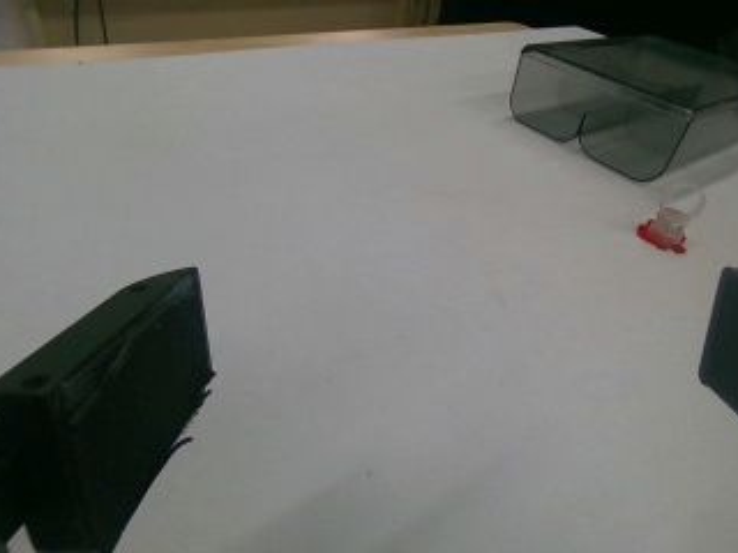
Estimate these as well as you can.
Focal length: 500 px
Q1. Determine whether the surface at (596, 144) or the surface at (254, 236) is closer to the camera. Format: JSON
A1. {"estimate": "surface at (254, 236)"}

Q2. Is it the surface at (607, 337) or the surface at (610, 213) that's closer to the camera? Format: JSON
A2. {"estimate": "surface at (607, 337)"}

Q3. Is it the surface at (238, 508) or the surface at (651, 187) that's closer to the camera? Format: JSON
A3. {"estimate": "surface at (238, 508)"}

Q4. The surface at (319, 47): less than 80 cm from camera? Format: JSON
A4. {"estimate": true}

